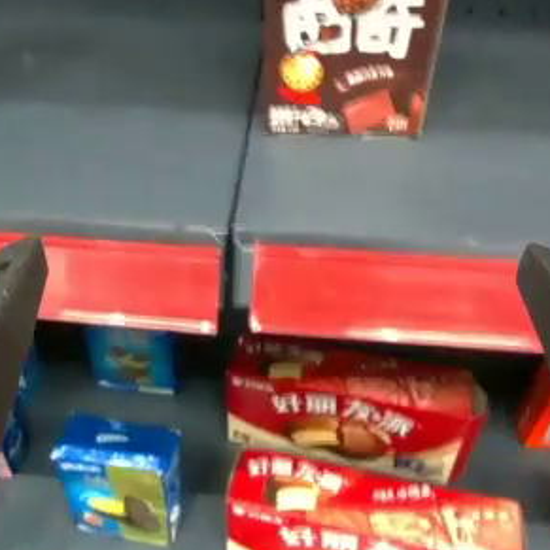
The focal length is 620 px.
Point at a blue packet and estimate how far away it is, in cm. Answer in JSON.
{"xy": [120, 477], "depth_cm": 50.7}
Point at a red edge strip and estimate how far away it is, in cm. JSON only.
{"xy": [114, 269], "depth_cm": 29.0}
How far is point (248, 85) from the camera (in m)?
0.407
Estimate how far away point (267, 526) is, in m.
0.489
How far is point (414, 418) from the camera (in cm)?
55.5
